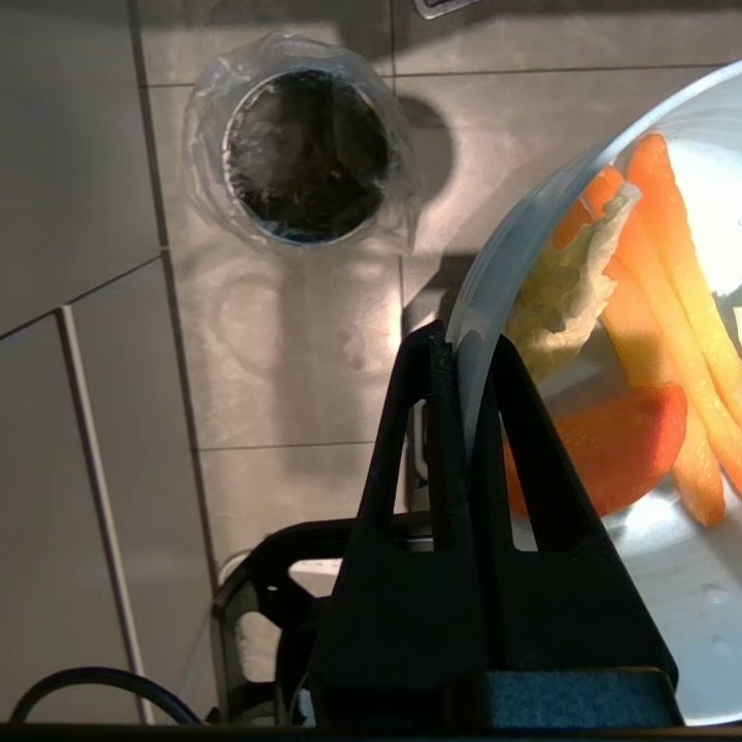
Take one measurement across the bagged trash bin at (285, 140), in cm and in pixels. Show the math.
Physical size ≈ 25.3 cm
Edge pixels: (183, 140), (407, 142)
Size in the image = √((407 - 183)² + (142 - 140)²) = 224 px
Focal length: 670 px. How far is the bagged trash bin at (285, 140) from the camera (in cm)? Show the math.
Depth = focal length × physical size / size in the image = 670 × 25.3 / 224 = 75.7 cm
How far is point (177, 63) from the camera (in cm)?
96.3
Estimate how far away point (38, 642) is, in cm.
59.9
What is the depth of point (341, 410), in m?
1.167
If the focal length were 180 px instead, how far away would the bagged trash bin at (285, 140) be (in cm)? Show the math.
Depth = focal length × physical size / size in the image = 180 × 25.3 / 224 = 20.3 cm
